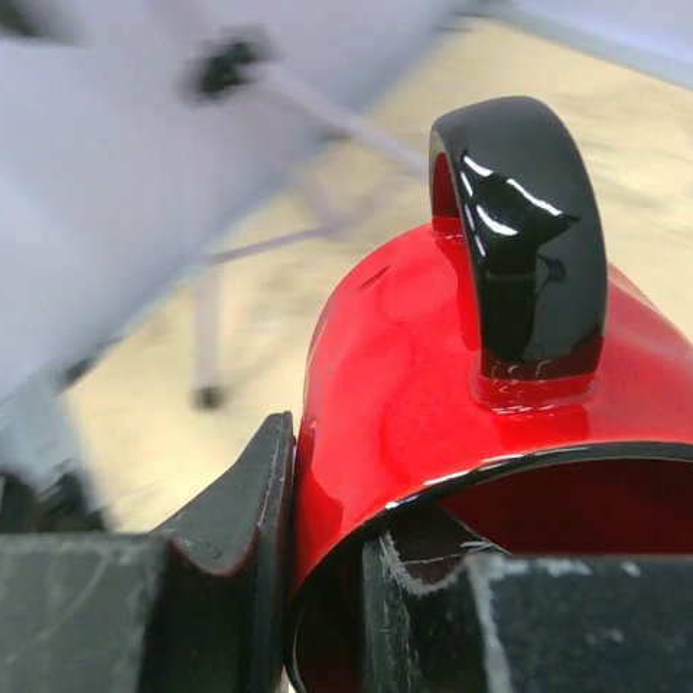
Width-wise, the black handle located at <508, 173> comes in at 1.6 cm.
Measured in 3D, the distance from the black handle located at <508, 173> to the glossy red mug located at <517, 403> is 3.0 cm.
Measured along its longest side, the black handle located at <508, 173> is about 4.0 cm.
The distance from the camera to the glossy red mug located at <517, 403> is 8.4 cm.
